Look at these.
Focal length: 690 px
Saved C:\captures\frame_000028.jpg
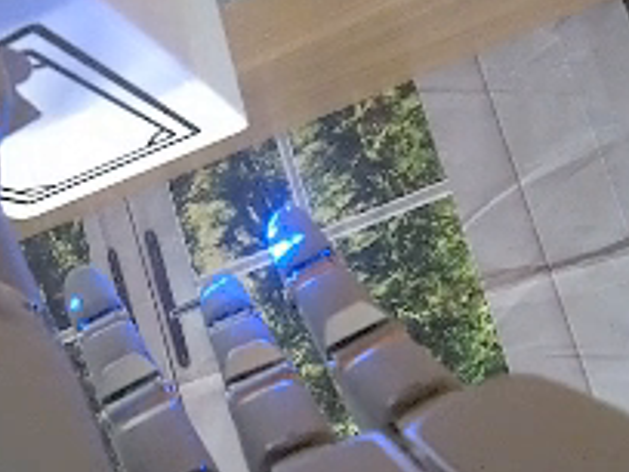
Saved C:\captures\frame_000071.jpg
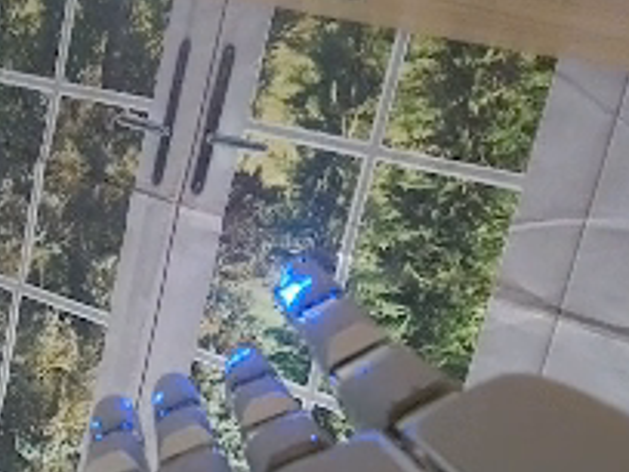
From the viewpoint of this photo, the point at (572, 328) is 557 mm away.
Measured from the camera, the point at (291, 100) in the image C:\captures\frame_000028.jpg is 545 mm away.
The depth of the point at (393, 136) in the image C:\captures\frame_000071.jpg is 601 mm.
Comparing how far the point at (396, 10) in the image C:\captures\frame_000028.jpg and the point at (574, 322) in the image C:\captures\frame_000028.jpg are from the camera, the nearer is the point at (396, 10) in the image C:\captures\frame_000028.jpg.
